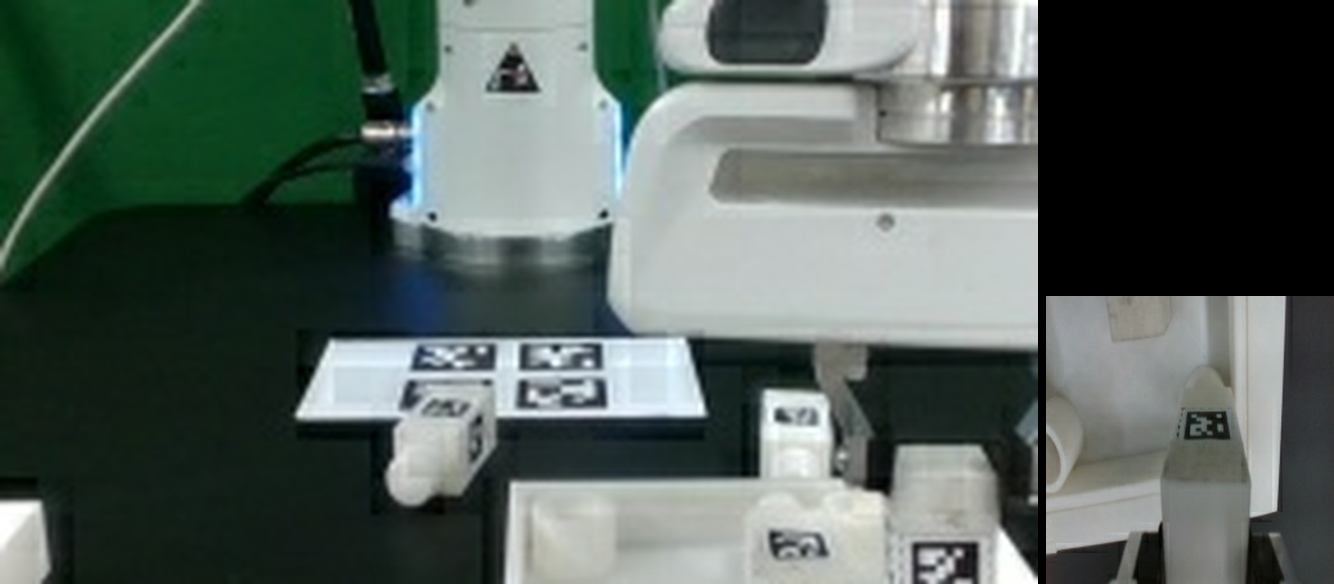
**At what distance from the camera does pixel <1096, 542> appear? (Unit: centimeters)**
Looks like 16.2cm.

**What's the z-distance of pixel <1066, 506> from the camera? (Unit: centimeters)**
It's roughly 15.5cm from the lens.

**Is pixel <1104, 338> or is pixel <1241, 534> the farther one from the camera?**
Pixel <1104, 338> sits farther back.

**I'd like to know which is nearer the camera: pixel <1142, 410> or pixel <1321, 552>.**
Pixel <1142, 410> is in front.

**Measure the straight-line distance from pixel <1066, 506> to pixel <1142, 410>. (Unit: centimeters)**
approx 7.0cm

